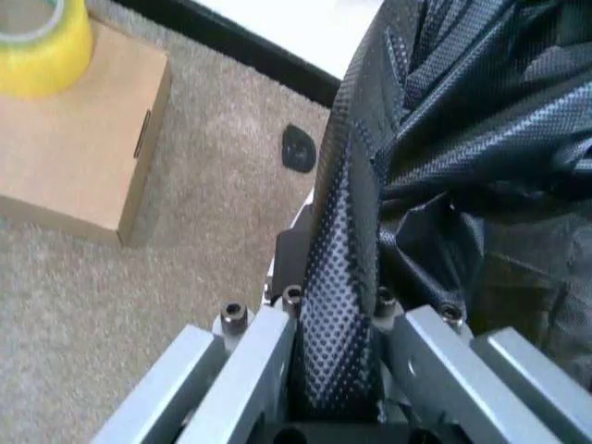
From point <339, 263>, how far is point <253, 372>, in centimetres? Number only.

3.4

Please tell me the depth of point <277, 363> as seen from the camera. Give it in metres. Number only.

0.080

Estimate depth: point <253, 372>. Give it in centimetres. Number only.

6.9

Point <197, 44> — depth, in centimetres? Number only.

45.7

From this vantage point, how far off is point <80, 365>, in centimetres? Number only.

31.6

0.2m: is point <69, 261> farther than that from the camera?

yes

